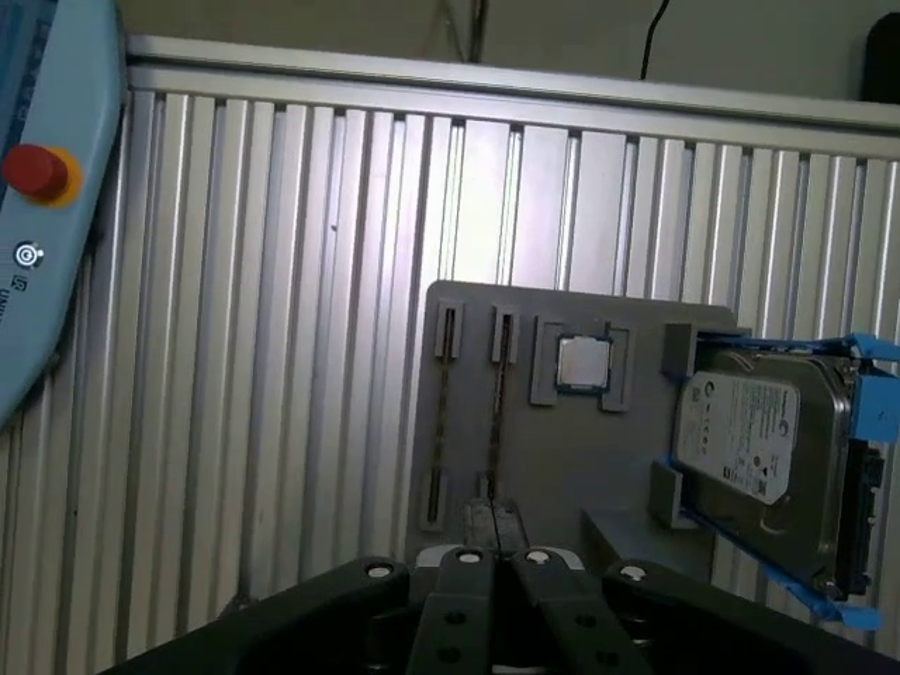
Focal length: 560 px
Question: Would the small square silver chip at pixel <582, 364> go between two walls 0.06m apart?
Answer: yes

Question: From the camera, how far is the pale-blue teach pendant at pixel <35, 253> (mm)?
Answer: 333mm

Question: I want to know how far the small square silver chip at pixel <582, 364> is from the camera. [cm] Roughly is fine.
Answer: 36cm

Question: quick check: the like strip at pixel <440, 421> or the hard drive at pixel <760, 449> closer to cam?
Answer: the hard drive

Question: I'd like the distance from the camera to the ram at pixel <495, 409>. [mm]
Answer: 364mm

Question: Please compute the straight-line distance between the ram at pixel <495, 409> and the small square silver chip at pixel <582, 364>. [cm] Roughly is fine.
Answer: 6cm

